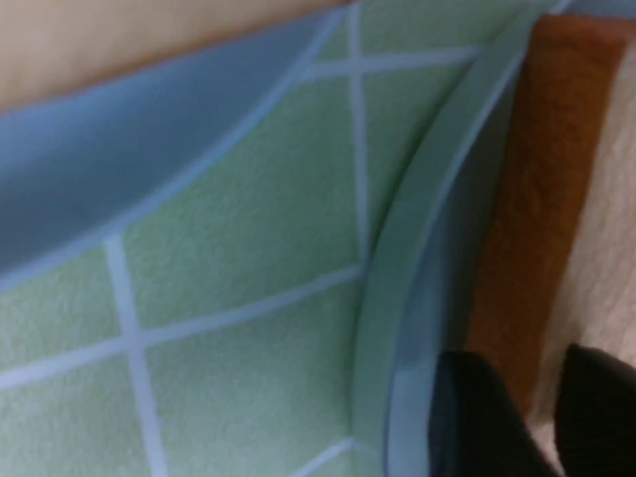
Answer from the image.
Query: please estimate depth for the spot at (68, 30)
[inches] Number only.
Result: 3.0
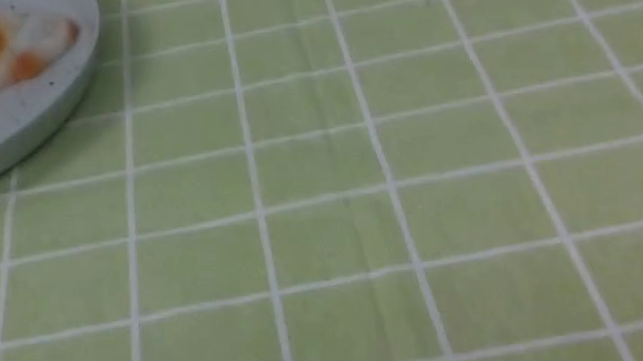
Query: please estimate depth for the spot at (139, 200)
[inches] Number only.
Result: 14.0
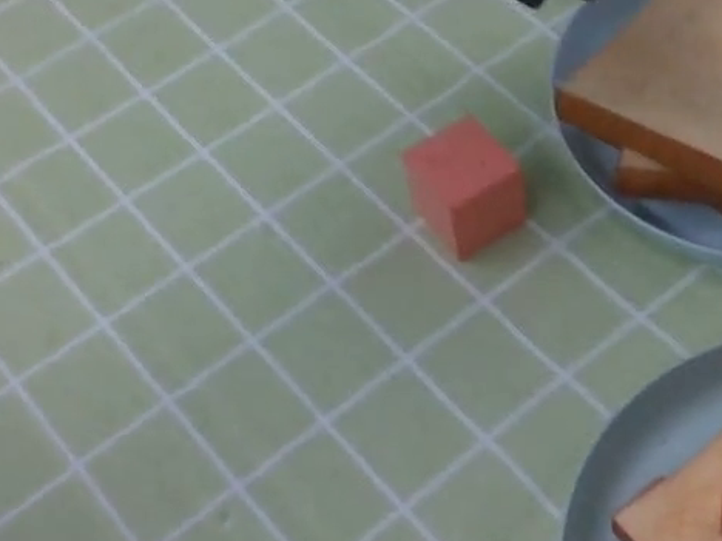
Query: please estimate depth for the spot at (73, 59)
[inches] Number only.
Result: 26.4
